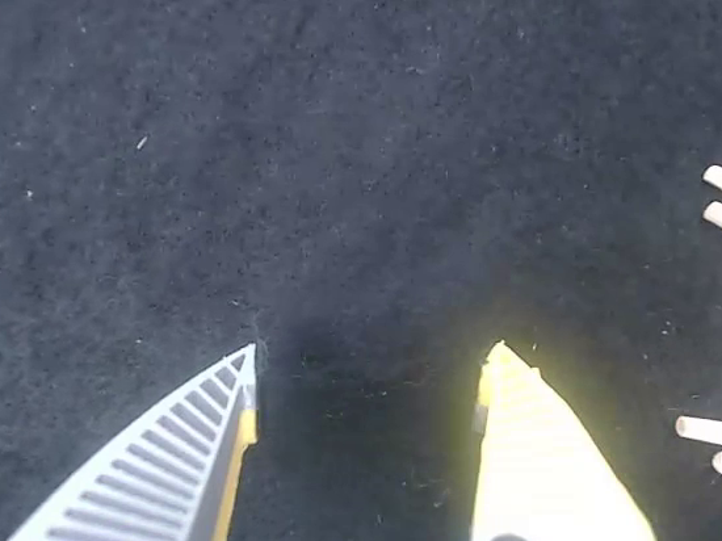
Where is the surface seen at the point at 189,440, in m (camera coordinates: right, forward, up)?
(-0.028, 0.096, -0.028)

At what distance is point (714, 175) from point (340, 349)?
9.3 centimetres

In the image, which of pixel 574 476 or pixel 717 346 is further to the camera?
pixel 717 346

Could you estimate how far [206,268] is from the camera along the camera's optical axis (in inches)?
5.09

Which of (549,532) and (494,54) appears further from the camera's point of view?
(494,54)

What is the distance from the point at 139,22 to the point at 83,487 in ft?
0.301

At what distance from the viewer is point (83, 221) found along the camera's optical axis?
0.126 meters

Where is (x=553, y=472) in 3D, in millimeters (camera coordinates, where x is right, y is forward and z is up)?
(29, 91, -30)

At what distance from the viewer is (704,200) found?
5.51 inches

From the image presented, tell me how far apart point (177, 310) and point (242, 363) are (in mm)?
20

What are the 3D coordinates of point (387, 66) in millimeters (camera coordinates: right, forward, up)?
(6, 129, 44)

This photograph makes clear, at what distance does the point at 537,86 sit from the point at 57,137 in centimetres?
10.4

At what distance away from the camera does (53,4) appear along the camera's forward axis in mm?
121

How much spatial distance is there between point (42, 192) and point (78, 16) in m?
0.037

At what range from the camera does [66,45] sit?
0.122 m

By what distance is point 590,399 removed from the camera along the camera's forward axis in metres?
0.141

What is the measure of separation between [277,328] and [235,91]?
0.171ft

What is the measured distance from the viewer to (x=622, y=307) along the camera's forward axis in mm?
140

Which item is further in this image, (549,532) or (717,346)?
(717,346)

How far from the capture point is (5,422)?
128 mm

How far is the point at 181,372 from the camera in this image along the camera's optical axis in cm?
13.1
